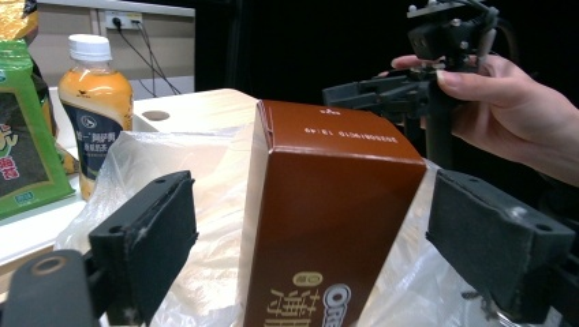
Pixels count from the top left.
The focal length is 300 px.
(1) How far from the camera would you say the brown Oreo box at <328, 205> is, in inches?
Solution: Close to 3.9 in.
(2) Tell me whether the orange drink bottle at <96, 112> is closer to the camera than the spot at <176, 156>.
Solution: No
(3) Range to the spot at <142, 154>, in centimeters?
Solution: The camera is 19.3 cm from the spot at <142, 154>.
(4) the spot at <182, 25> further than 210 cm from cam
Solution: No
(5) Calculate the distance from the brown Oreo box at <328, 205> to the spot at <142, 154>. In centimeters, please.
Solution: Approximately 14.5 cm.
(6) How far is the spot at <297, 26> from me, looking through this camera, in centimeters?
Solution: I'd say 127.4 cm.
